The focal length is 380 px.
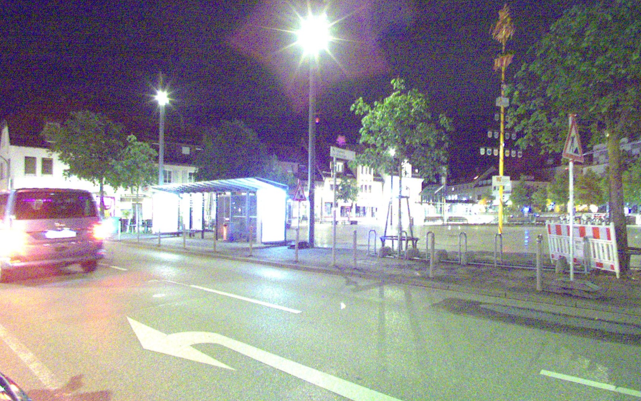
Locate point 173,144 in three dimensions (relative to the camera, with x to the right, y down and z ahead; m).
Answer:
(-15.76, -5.87, 40.71)

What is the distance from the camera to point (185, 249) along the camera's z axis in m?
14.3

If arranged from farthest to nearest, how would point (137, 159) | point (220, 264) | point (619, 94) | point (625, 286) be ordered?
point (137, 159)
point (220, 264)
point (619, 94)
point (625, 286)

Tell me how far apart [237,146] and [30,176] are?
18.2m

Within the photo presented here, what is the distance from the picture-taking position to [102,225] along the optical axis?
26.8 feet

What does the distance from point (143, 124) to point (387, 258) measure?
39412mm

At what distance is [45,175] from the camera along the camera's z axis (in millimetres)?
33448

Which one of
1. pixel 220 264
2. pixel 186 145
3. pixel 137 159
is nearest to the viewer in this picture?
pixel 220 264

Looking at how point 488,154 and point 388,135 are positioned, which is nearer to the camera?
point 388,135

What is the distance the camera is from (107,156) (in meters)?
25.8

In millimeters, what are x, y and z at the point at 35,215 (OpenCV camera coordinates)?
(-5511, 286, 7292)

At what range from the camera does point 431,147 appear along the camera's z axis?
11416 mm

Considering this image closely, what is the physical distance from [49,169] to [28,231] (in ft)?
117

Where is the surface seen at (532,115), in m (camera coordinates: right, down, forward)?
(5.00, -1.95, 9.00)

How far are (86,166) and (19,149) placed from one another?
12623 millimetres

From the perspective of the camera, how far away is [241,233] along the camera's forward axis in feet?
59.9

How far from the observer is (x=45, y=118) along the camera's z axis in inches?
1407

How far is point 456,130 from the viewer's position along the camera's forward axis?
11.9 m

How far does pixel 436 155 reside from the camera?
36.6 ft

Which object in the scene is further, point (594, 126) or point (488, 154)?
point (488, 154)

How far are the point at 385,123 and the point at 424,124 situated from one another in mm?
1433

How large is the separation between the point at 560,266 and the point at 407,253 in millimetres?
3623

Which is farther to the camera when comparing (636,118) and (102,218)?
(636,118)
